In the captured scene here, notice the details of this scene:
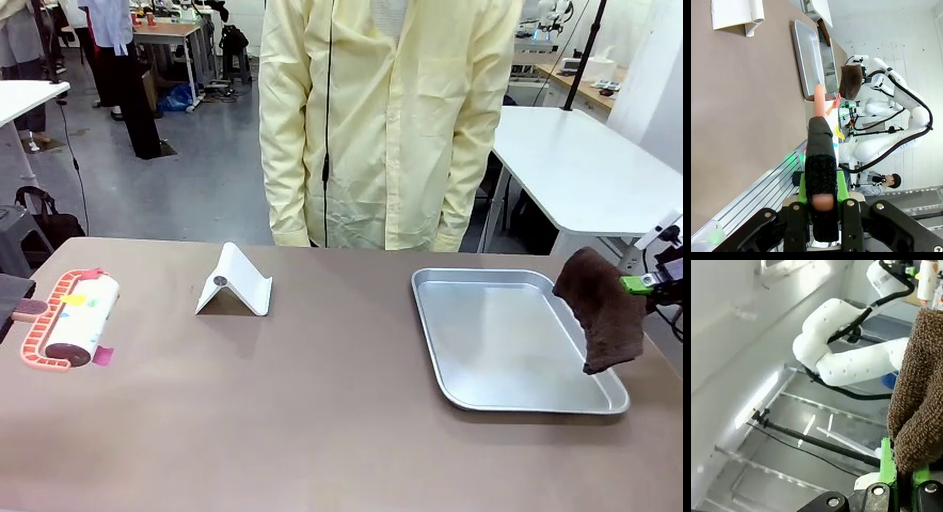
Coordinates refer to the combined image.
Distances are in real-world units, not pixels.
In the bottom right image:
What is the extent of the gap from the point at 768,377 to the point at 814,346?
111.77 inches

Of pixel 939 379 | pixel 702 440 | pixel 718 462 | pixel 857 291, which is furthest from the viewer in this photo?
pixel 857 291

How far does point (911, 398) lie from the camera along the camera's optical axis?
0.365 ft

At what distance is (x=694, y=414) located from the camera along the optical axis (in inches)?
98.74

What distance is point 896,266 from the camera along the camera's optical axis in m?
0.880

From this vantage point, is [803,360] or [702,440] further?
[702,440]

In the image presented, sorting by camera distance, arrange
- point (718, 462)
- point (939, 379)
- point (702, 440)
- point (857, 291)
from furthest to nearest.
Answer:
point (857, 291) > point (718, 462) > point (702, 440) > point (939, 379)

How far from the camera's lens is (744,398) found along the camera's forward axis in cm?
334.0

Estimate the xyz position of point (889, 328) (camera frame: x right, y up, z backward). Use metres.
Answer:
(1.446, 1.139, -5.794)

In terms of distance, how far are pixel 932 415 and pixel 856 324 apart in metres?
1.000

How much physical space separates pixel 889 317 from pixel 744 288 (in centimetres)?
386.4

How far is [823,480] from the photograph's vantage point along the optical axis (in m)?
3.183

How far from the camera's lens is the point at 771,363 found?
3.749 metres

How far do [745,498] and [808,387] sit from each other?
184.9 cm

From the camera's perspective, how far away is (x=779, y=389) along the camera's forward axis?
13.425ft

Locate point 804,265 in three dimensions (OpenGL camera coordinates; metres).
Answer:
(-0.188, 1.569, -3.713)

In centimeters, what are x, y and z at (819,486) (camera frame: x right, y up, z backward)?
(0.8, -107.3, -308.3)

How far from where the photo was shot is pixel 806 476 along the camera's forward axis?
3206 mm

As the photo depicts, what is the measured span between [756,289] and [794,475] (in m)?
1.992

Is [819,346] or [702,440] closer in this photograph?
[819,346]

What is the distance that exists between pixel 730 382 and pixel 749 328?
0.580m

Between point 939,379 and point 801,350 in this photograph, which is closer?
point 939,379

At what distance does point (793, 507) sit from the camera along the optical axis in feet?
9.388
